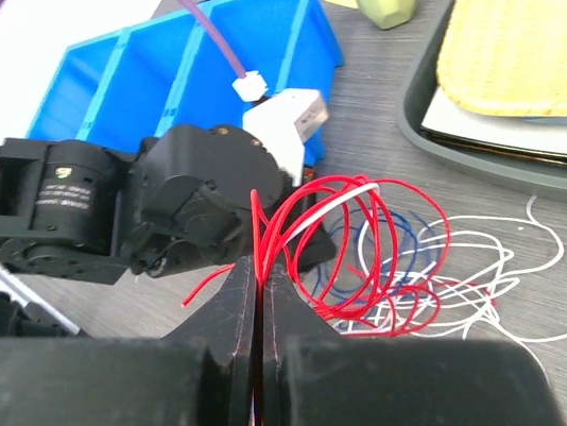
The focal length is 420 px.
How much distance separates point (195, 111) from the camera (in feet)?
1.620

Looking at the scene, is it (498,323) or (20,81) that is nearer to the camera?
(498,323)

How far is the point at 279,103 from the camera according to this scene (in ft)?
1.039

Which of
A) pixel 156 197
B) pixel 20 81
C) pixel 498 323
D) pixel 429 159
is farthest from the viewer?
pixel 20 81

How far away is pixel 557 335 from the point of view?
321 mm

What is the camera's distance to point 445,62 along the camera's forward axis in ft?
1.230

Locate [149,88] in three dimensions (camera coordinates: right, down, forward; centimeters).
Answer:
(-20.4, -18.8, 62.5)

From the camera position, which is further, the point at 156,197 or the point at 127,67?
the point at 127,67

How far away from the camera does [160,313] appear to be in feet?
1.654

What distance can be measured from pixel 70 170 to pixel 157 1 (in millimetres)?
779

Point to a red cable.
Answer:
[264, 238]

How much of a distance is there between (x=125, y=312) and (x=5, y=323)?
0.136 m

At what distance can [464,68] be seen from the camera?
14.57 inches

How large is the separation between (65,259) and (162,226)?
2.32 inches

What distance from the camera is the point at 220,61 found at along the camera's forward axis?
528mm

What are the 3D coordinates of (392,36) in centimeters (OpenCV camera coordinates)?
(13.3, -21.5, 51.5)

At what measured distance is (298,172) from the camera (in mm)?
305

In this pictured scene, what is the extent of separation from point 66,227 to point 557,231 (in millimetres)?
370
